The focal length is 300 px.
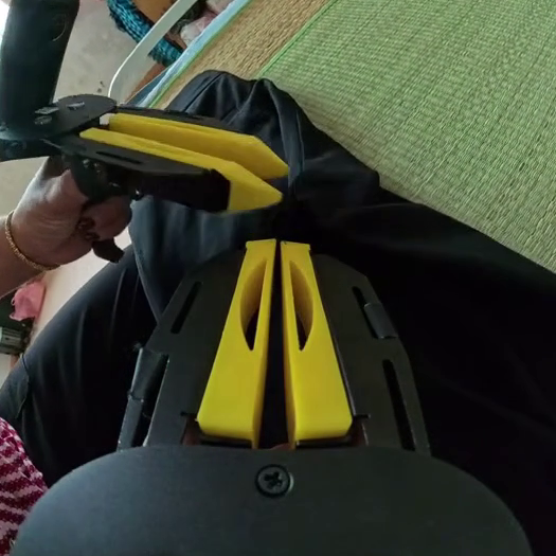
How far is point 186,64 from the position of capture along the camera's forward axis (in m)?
0.716

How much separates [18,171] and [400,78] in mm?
4344

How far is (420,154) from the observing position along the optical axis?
290 millimetres

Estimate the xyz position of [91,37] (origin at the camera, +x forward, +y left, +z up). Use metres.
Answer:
(2.193, 2.038, 2.538)

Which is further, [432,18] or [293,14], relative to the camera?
[293,14]

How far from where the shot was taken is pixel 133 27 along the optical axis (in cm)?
195.0

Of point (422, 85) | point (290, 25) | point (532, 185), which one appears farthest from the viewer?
point (290, 25)

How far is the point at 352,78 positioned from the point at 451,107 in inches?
6.39

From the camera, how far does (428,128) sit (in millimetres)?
291

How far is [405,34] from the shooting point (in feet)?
1.125

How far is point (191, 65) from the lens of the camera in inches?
27.54

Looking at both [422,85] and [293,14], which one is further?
[293,14]

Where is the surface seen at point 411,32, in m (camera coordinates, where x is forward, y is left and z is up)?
(0.338, -0.210, 0.375)

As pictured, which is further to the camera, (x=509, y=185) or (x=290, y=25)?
(x=290, y=25)

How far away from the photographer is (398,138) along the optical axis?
0.310m

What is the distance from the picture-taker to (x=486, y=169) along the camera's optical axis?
0.808ft

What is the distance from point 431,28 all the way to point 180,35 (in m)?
2.594

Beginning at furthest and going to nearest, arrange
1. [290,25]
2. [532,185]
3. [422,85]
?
[290,25]
[422,85]
[532,185]

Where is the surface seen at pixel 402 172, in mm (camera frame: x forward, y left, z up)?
(296, -136, 113)

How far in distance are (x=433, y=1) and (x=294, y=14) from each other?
330 mm

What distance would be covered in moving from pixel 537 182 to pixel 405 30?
330 millimetres

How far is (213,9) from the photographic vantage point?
1840mm

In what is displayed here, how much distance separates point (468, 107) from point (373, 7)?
1.091ft
